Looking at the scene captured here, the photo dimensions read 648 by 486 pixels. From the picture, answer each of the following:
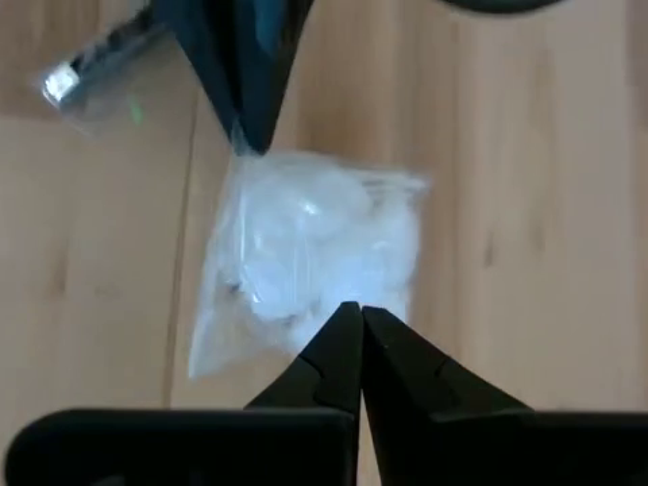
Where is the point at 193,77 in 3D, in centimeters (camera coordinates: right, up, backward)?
(-5.7, 7.2, -19.0)

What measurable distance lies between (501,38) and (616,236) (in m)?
0.116

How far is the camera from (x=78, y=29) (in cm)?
18.3

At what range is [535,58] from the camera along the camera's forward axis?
0.225 metres

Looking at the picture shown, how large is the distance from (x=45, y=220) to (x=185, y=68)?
3.38 inches

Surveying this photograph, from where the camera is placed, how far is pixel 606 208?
0.222 meters

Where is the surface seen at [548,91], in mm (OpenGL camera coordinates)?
(114, 77, -224)

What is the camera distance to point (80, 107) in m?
0.179

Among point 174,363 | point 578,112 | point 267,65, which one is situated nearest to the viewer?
point 267,65

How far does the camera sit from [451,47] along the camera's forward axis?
216mm

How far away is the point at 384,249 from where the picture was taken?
0.549 ft

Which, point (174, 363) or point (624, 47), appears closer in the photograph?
point (174, 363)

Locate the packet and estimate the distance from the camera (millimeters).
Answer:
(307, 250), 160 millimeters

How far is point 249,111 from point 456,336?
132 millimetres

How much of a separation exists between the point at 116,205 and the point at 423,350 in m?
0.146

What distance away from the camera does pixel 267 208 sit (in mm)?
160

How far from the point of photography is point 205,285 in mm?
180

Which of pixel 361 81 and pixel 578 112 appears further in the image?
pixel 578 112
